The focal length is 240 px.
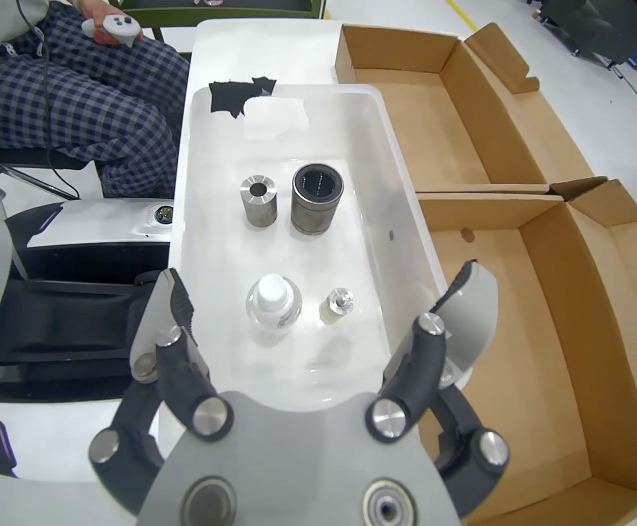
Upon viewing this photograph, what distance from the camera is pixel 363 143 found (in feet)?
0.95

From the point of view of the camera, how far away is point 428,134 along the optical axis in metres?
0.37

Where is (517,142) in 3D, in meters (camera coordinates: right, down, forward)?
(0.283, -0.153, 0.301)

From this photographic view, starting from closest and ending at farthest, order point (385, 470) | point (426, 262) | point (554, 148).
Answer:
point (385, 470) < point (426, 262) < point (554, 148)

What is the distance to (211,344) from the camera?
0.802 ft

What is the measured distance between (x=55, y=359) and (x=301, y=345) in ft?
1.84

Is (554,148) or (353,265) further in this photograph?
(554,148)

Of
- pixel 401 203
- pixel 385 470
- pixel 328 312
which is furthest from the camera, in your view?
pixel 328 312

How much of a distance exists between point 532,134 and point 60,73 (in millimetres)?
826

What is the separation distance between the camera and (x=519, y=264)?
0.30 metres

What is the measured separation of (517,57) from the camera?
40.0cm

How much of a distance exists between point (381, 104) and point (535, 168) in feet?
0.71

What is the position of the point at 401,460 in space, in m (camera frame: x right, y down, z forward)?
(0.021, 0.046, 0.051)

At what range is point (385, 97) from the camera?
1.294 ft

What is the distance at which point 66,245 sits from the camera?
1.632ft

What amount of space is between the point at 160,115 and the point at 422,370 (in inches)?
26.73

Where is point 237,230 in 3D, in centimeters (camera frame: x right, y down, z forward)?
(-8.8, -3.0, 29.2)

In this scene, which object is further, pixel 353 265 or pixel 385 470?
pixel 353 265

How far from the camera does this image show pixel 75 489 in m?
0.36

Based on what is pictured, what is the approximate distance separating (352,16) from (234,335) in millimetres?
2363

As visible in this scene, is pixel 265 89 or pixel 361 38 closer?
pixel 265 89

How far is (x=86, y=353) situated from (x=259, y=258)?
50.7 centimetres

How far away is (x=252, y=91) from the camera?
0.798ft
